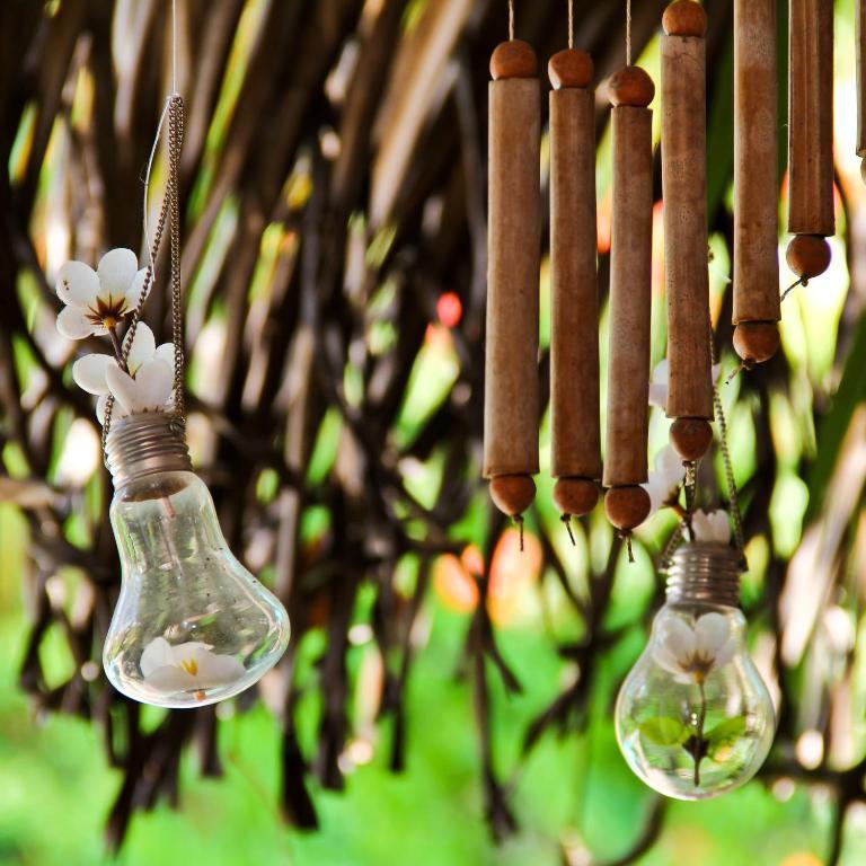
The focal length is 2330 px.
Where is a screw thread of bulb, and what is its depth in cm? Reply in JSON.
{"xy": [146, 447], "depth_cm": 78.1}
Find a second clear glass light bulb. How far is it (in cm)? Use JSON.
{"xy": [184, 600], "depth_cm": 77.3}
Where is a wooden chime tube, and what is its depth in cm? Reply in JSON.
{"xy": [511, 280], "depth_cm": 73.9}
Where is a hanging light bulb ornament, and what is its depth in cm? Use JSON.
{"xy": [161, 495], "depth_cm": 79.2}
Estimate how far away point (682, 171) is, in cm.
74.2
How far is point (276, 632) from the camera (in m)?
0.770
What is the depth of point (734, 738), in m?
0.877
